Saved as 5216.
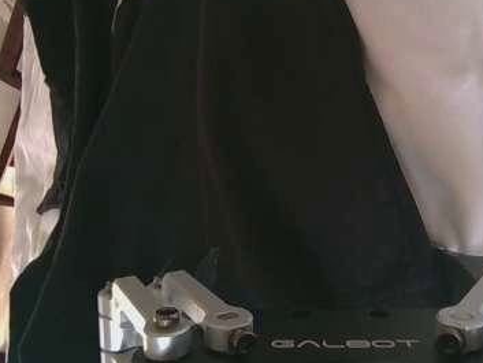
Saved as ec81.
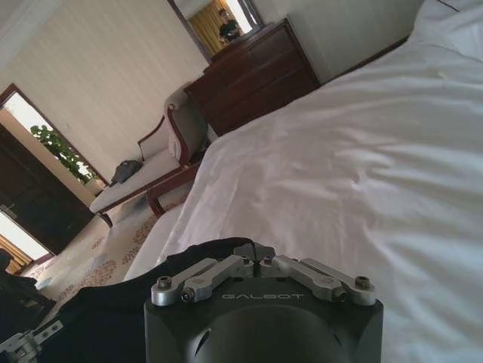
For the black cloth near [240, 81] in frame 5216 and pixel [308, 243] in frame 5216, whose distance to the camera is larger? the black cloth near [240, 81] in frame 5216
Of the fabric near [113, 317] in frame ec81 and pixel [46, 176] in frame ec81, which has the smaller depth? the fabric near [113, 317] in frame ec81
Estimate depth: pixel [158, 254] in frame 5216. 37.2 cm
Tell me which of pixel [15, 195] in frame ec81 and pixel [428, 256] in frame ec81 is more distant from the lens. pixel [15, 195] in frame ec81
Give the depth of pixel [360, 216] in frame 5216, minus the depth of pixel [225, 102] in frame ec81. -264.1 cm
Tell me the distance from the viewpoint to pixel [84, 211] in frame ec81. 471.7 cm
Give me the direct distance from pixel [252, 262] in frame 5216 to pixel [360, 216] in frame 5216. 6.3 cm
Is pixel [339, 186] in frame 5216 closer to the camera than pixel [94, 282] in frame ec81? yes
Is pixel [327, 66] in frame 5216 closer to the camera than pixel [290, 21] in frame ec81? yes
